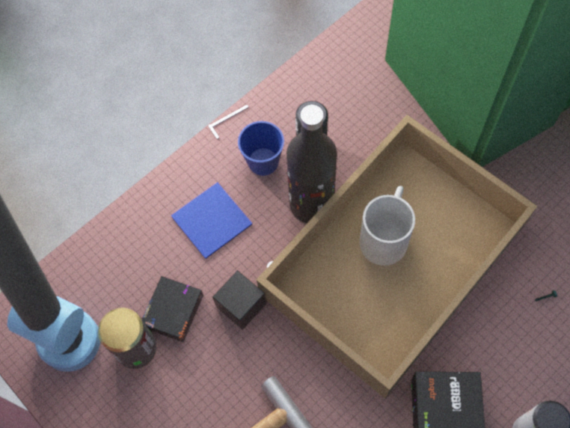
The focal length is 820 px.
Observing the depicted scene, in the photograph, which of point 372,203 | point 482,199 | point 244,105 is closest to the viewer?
point 372,203

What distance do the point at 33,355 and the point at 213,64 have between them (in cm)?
129.8

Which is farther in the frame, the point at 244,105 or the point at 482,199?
the point at 244,105

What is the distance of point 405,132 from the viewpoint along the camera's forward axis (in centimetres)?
139.1

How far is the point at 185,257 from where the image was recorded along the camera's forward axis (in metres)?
1.36

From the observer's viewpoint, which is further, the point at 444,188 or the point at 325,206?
the point at 444,188

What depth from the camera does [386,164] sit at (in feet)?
4.62

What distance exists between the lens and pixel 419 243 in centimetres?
135.0

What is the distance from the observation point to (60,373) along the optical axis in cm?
128.6

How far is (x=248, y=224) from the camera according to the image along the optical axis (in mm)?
1368

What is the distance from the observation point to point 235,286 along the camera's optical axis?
1272 millimetres

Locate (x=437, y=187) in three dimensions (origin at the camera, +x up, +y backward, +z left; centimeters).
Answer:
(4.5, -138.8, -26.1)

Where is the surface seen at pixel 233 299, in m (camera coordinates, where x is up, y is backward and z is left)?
(-0.133, -1.264, 0.079)

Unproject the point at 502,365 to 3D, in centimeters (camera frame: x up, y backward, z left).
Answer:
(-23.6, -127.0, -33.9)

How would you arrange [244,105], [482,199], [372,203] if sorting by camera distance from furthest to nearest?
[244,105], [482,199], [372,203]

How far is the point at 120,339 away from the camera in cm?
117.9

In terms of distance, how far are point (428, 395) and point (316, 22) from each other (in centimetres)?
151.0

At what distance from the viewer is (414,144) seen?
1403 mm

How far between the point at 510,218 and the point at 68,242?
29.23 inches

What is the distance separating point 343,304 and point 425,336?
0.509 ft

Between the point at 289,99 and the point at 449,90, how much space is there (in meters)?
0.30

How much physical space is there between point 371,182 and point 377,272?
16.3 cm
